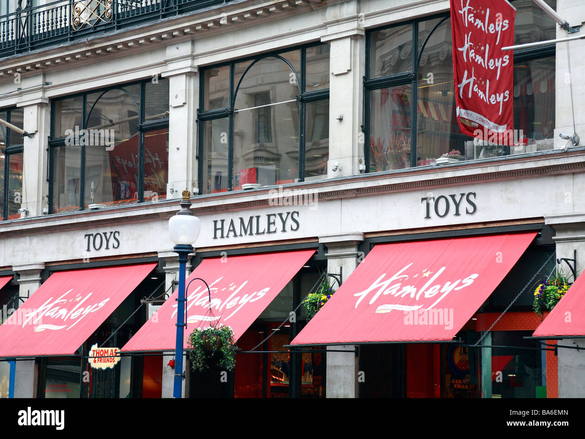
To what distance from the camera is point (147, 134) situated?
23.3m

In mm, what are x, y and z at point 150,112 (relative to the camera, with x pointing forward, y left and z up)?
(23237, 3772, 2838)

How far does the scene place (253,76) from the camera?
21313 millimetres

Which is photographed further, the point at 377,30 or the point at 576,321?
the point at 377,30

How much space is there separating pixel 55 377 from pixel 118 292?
150 inches

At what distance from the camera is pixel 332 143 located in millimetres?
19452

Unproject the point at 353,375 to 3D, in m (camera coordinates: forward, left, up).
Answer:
(18.08, -1.26, -3.22)

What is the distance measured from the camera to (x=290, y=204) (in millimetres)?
19781

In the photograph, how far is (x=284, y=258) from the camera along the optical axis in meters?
19.6

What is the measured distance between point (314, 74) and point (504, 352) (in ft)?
25.4

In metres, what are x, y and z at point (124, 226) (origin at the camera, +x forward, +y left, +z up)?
(22.86, 4.41, -0.19)

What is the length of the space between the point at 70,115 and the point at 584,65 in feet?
48.9

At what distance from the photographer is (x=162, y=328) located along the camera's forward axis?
1996 cm

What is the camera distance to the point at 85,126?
24536 mm

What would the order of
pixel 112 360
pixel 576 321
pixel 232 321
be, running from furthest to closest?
pixel 112 360
pixel 232 321
pixel 576 321

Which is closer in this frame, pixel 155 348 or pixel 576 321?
pixel 576 321

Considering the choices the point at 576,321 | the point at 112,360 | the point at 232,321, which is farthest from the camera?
the point at 112,360

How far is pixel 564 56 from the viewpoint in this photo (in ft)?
52.9

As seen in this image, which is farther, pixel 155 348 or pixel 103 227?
pixel 103 227

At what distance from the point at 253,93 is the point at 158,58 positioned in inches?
131

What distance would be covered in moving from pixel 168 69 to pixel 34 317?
738 cm

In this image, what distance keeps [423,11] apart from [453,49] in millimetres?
3272

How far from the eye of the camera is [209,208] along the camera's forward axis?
21.2m
